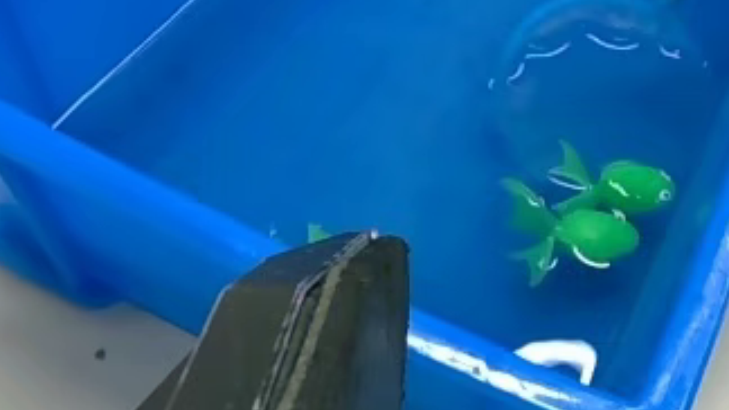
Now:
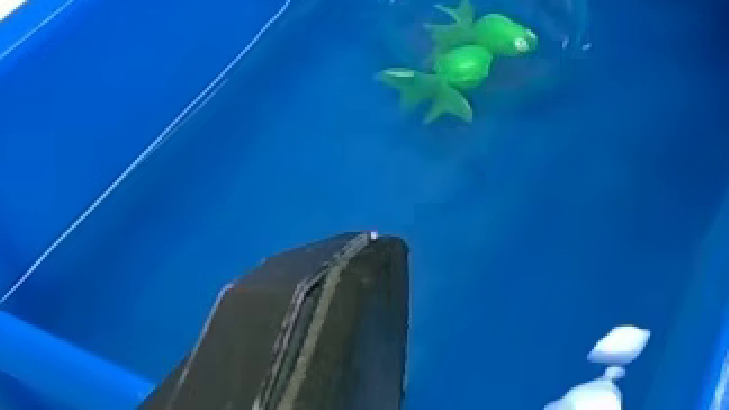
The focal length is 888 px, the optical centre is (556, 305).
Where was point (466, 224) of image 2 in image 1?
[482, 99]
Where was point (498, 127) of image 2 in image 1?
[516, 11]
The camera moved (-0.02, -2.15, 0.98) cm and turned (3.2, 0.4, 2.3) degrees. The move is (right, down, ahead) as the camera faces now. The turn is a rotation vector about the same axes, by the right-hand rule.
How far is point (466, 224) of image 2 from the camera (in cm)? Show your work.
Match in image 1: (482, 99)
Lens distortion: small
With the camera's turn undone = (482, 99) rotated by (-3.2, -0.4, -2.3) degrees = (469, 154)
Disparity in y = 154 - 224 = -70 px
Pixels from centre = 154 - 305 = -151 px
Depth = (focal length * move down - pixels from centre * move ahead) / disparity = (888 * (-2.15) - (-151) * 0.98) / (-70) = (-1909.2 - (-147.98)) / (-70) = -1761.22 / (-70) = 25.2 cm
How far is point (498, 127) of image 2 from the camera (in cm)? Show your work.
Match in image 1: (516, 11)
Lens distortion: small
With the camera's turn undone = (516, 11) rotated by (-3.2, -0.4, -2.3) degrees = (500, 67)
Disparity in y = 67 - 127 = -60 px
Pixels from centre = 67 - 305 = -238 px
Depth = (focal length * move down - pixels from centre * move ahead) / disparity = (888 * (-2.15) - (-238) * 0.98) / (-60) = (-1909.2 - (-233.24)) / (-60) = -1675.96 / (-60) = 27.9 cm
